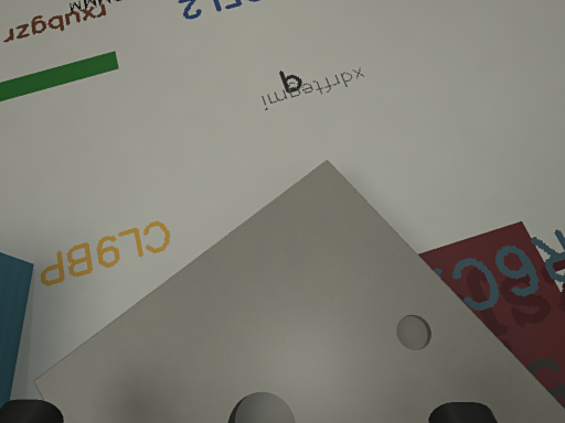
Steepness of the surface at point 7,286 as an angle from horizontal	90°
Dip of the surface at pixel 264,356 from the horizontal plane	0°
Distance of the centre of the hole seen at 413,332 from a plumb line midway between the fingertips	4.7 cm
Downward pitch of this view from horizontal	70°
